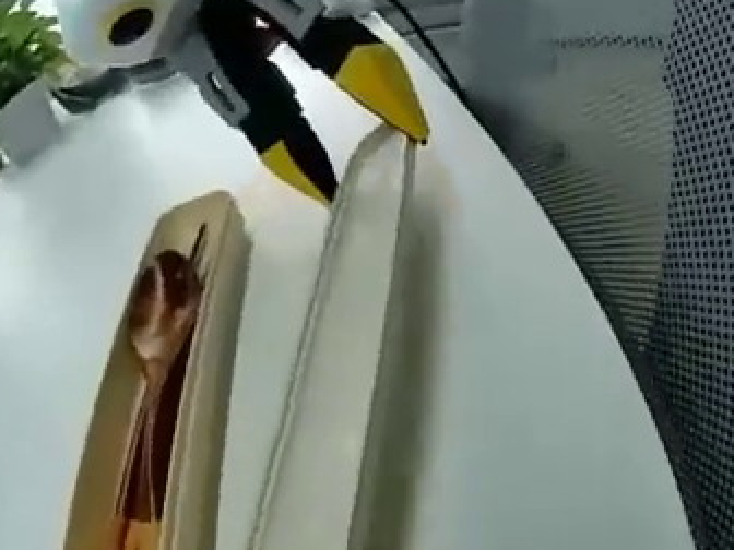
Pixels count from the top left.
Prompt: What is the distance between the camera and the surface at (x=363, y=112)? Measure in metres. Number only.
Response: 0.328

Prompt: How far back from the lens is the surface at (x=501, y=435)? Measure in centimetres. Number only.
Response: 13.9

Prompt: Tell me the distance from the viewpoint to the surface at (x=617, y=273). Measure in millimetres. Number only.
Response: 183

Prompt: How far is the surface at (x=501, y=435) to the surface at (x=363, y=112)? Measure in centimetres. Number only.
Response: 25.9

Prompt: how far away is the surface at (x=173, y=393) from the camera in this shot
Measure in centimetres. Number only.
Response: 17.3

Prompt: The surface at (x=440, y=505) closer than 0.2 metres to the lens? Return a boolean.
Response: true

